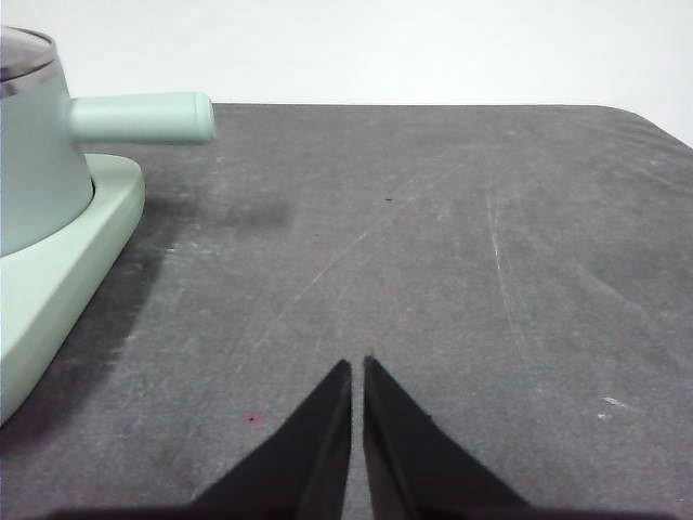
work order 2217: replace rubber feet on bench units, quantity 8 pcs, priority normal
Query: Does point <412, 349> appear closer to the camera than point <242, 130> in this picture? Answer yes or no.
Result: yes
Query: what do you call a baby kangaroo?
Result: a joey
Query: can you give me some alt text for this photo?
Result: a pale green pot-like appliance with a thick handle sits at the left of a scuffed dark grey surface, with black gripper fingers in the foreground.
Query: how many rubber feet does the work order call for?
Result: the work order calls for 8 pcs.
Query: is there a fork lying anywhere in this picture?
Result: no, there isn't
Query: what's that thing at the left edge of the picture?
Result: a pale green pot-like appliance with a handle
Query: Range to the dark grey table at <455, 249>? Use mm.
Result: 384mm
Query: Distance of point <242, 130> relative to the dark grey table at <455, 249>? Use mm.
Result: 339mm
